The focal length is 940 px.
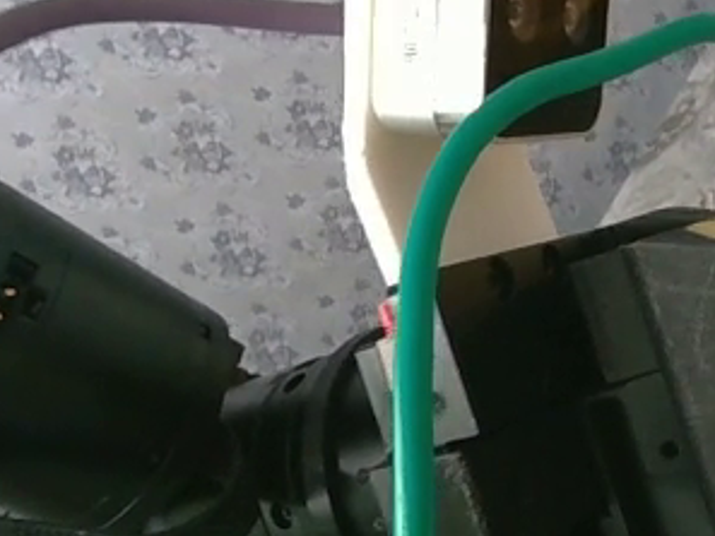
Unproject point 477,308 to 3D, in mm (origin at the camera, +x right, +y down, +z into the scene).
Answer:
(17, 6, 135)

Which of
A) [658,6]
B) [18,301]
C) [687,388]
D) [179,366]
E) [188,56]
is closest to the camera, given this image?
[687,388]

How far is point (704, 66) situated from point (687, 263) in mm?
649

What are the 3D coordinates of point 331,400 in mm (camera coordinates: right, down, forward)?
(-5, 26, 186)

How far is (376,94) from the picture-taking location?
0.166 meters

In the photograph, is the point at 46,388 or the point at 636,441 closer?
the point at 636,441

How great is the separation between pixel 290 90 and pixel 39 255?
0.562 meters

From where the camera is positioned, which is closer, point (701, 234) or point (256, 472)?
point (701, 234)

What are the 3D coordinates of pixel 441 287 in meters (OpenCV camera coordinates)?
(0.012, 0.003, 0.131)

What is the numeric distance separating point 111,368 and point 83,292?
1.5 centimetres

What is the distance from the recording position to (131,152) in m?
0.700

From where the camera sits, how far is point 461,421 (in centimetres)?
13.0

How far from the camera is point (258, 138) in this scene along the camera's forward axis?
722mm

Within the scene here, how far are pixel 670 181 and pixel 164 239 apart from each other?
14.99 inches

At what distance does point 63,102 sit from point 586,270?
0.600 m

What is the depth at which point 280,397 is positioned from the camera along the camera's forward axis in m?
0.202

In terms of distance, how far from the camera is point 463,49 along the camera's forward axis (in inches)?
6.00

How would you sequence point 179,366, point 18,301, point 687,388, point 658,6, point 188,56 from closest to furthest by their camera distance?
point 687,388
point 18,301
point 179,366
point 188,56
point 658,6

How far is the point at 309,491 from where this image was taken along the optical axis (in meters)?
0.184

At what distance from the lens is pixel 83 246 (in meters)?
0.184

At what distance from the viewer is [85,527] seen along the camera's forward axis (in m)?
0.190

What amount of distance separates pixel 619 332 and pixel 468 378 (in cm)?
2.7
